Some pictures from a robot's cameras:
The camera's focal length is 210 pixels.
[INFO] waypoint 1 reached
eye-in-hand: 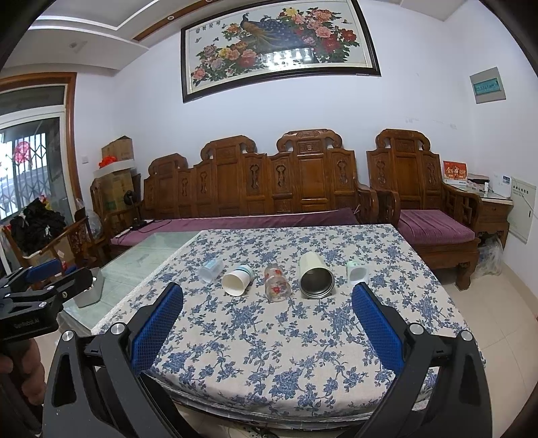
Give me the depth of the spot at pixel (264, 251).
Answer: Estimated at 79.9 cm.
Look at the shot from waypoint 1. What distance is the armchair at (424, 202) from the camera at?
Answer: It's 131.9 cm away.
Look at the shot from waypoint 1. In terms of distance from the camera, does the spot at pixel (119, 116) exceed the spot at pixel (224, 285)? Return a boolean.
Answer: True
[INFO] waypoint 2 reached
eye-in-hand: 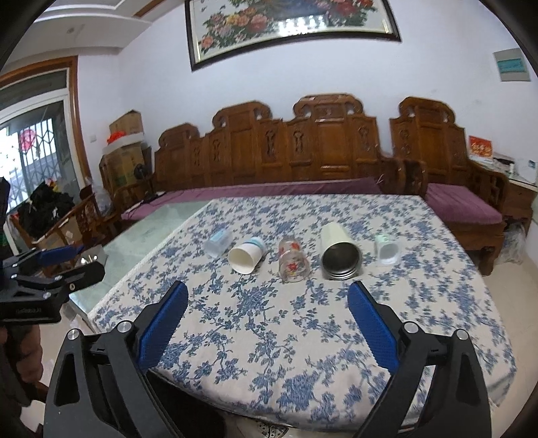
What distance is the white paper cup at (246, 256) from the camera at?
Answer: The depth is 46.5 cm.
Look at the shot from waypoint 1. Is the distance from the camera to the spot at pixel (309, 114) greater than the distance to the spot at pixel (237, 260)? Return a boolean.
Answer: True
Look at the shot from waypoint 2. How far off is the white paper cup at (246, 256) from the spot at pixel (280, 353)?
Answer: Best guess: 23.4 cm.
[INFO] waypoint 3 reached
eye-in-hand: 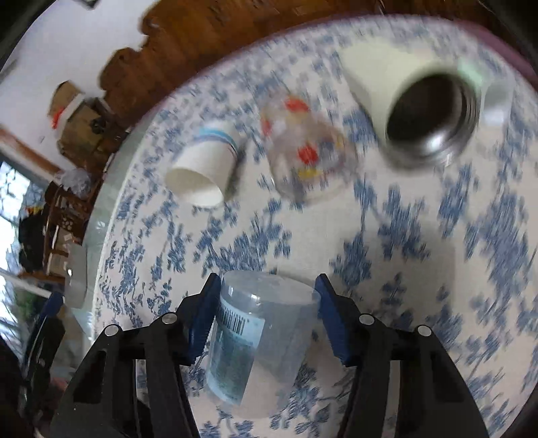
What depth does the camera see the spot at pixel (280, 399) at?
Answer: 8.8 cm from the camera.
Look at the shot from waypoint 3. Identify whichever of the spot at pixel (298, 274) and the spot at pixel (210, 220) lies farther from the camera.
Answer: The spot at pixel (210, 220) is the farther one.
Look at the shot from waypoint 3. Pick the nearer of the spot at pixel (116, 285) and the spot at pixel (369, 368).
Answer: The spot at pixel (369, 368) is closest.
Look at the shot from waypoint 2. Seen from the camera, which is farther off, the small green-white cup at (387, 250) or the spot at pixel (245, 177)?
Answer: The spot at pixel (245, 177) is farther.
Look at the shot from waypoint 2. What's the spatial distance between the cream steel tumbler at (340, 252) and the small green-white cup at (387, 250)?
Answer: That's roughly 11.1 cm.
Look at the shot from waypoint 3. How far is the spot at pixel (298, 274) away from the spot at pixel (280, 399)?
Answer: They're about 9.3 cm apart.
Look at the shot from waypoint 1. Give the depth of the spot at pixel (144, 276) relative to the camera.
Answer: Depth: 69.0 cm.
